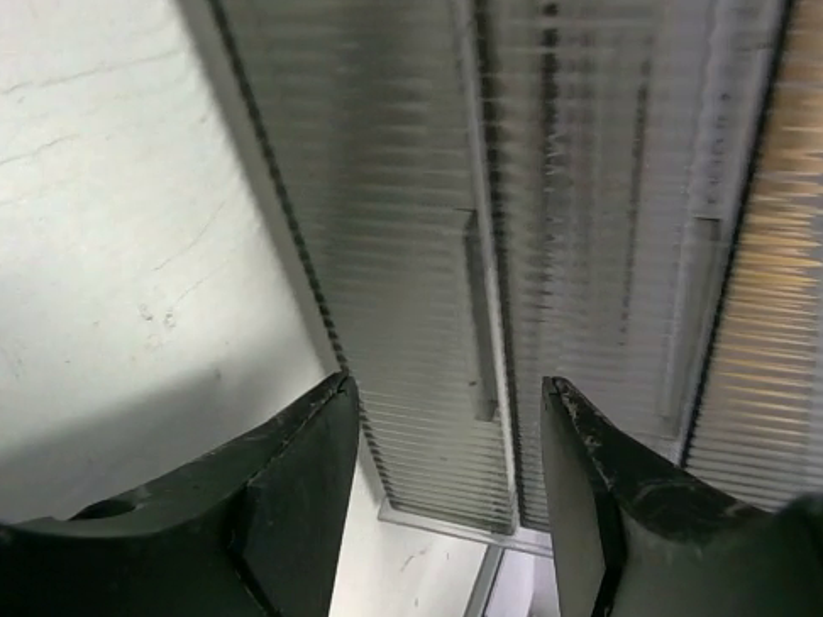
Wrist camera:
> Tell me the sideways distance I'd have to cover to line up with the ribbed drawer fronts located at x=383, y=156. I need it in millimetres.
left: 14 mm
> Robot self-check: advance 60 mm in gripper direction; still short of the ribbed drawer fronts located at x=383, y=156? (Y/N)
N
